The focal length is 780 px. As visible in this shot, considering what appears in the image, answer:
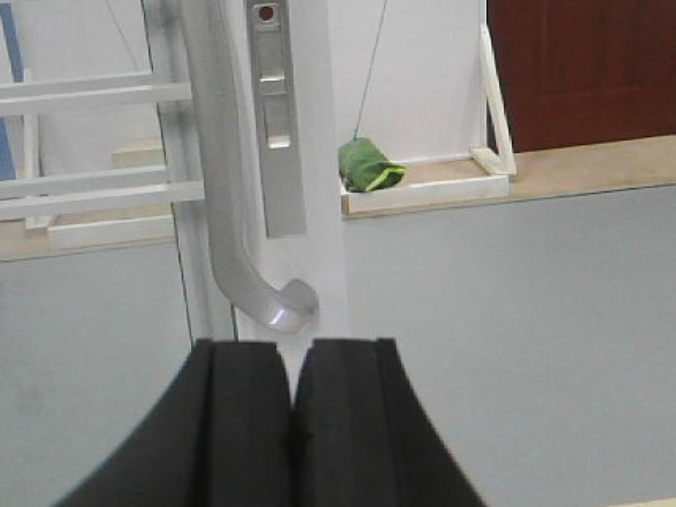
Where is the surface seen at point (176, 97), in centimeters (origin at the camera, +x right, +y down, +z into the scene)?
(-9.6, -9.3, 45.7)

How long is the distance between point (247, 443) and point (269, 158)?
0.401 metres

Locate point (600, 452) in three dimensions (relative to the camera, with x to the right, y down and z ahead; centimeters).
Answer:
(49.9, 37.6, 156.2)

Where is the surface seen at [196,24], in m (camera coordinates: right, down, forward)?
(-0.081, -0.132, 0.441)

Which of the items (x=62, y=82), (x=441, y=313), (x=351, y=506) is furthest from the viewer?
(x=441, y=313)

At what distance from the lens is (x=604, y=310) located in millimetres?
2093

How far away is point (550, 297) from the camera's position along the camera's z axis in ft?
7.144

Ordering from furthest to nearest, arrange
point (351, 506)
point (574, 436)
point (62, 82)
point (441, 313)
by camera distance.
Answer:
point (441, 313) → point (574, 436) → point (62, 82) → point (351, 506)

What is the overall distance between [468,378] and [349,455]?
5.833ft

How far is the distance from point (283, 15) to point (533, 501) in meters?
1.203

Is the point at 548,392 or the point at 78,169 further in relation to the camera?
the point at 548,392

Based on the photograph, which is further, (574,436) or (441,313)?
(441,313)

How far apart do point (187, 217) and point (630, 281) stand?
6.449ft

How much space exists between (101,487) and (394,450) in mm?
32

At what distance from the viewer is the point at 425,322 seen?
6.823ft

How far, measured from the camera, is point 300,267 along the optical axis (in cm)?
52.1

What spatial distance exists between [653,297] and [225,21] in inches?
76.39

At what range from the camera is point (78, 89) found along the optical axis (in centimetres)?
47.6

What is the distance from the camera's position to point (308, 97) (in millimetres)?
476

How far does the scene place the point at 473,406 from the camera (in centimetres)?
171.9

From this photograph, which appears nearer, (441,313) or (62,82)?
(62,82)

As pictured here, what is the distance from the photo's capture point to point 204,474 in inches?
3.35

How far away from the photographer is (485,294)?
220.9 cm
